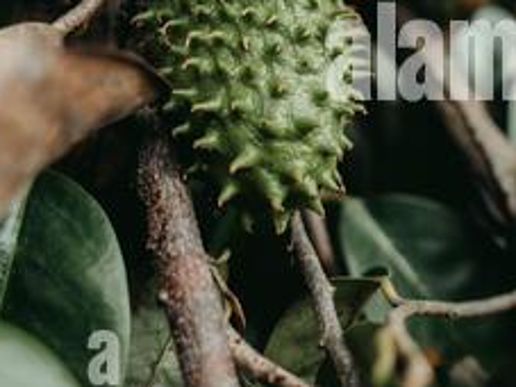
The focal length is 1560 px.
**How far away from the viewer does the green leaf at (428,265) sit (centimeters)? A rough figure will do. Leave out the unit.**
75

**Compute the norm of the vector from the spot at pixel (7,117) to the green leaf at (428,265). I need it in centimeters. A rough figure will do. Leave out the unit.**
31

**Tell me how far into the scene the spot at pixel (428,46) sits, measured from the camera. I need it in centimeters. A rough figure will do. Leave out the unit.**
80

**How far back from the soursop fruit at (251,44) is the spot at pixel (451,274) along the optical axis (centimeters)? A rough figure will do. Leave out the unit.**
12

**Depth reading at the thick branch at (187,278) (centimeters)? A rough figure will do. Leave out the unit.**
57

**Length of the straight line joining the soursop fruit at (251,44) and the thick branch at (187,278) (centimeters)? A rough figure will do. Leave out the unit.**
11

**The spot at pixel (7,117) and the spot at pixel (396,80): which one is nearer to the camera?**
spot at pixel (7,117)

